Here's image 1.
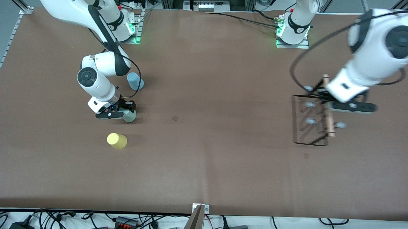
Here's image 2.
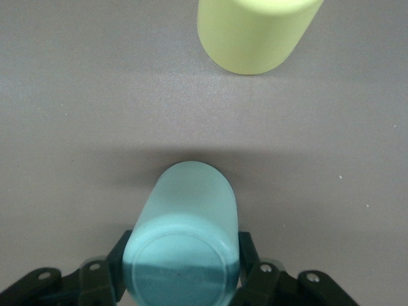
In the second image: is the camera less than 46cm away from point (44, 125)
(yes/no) yes
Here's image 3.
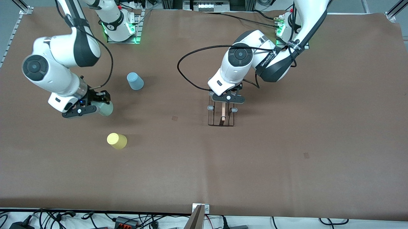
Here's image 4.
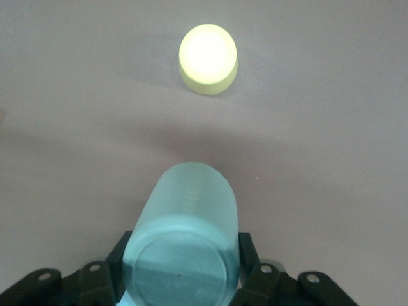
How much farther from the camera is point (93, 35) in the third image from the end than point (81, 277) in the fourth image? 7.6cm
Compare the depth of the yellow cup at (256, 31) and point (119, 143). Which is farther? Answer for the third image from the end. point (119, 143)
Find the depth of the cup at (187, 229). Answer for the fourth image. ~11.0cm
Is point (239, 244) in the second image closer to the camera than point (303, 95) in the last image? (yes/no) yes
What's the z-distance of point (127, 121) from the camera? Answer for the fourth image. ~33.8cm
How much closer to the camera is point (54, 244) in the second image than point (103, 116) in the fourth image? 13.5cm
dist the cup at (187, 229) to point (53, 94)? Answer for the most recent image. ~31.9cm
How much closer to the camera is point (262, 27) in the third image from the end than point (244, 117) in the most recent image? 21.7cm
